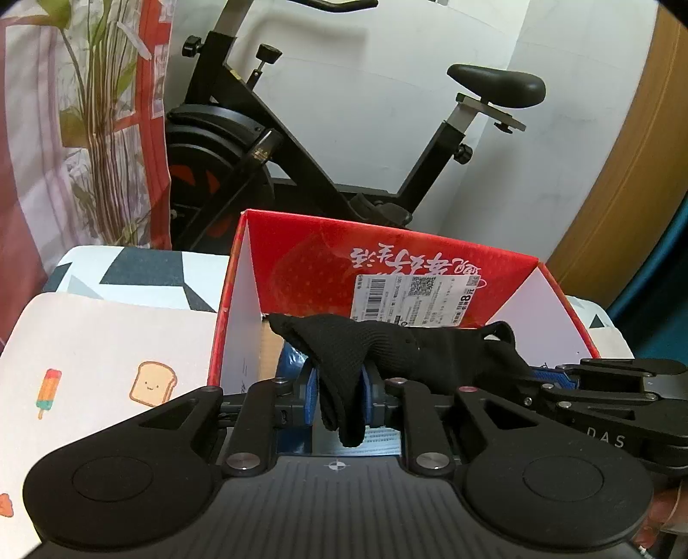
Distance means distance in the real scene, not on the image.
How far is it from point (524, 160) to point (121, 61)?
3.105 ft

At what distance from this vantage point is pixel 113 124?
34.6 centimetres

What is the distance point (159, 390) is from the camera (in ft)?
0.790

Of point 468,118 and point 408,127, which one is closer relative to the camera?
point 468,118

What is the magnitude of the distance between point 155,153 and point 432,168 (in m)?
0.636

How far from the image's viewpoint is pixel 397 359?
0.142 m

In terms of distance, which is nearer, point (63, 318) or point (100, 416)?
point (100, 416)

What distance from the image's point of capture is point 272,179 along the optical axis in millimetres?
772

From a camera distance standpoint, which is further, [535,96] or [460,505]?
[535,96]

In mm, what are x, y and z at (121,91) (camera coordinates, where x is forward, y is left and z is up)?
(331, 323, 298)

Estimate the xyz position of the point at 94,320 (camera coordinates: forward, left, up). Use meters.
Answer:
(0.266, 0.254, -0.032)

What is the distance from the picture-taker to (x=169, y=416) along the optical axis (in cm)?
7.4

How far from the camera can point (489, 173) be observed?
0.902 metres

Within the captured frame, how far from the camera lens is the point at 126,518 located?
36 mm

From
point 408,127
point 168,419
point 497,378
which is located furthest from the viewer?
point 408,127

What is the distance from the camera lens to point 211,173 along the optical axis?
2.280 feet

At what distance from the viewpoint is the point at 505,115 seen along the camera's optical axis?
635mm

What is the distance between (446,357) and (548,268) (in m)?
0.656

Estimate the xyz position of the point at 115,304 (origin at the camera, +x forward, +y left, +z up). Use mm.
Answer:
(288, 240, -16)

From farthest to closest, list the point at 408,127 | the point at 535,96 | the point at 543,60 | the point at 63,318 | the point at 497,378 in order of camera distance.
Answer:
the point at 408,127, the point at 543,60, the point at 535,96, the point at 63,318, the point at 497,378

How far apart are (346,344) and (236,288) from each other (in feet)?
0.285

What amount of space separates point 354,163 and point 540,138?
1.950 feet

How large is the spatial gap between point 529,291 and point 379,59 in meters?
0.830
